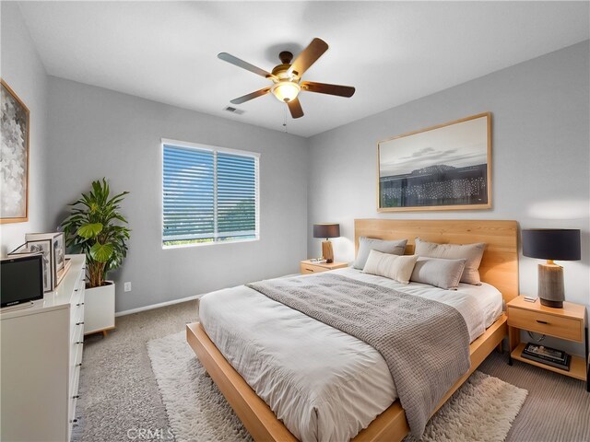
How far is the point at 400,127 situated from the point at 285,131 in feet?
6.70

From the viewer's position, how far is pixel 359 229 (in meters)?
4.14

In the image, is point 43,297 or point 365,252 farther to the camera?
point 365,252

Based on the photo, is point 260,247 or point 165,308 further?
point 260,247

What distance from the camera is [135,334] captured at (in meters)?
2.91

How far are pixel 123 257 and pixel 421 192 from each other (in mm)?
3745

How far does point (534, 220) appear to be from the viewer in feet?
8.50

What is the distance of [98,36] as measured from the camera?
2275 mm

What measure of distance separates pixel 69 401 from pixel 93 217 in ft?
6.76

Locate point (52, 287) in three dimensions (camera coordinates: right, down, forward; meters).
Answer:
(-1.45, 0.40, 1.59)

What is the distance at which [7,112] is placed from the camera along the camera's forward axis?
5.73ft

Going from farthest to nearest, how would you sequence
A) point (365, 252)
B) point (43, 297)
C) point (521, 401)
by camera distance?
1. point (365, 252)
2. point (521, 401)
3. point (43, 297)

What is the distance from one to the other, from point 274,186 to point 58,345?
12.4ft

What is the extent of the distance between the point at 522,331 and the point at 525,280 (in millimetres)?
511

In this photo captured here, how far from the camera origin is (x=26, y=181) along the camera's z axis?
2.09 m

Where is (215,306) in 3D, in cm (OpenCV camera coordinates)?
(-66, 71, 222)

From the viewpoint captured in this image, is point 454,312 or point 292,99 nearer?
point 454,312

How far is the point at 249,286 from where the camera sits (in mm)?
2646

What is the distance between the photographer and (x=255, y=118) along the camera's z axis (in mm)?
4180

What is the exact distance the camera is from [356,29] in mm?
2186

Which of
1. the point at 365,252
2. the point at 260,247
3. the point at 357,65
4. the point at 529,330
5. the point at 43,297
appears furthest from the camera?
the point at 260,247

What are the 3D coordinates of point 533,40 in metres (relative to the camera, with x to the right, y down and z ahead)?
(2.08, -1.58, 2.32)

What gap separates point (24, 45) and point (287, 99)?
213cm
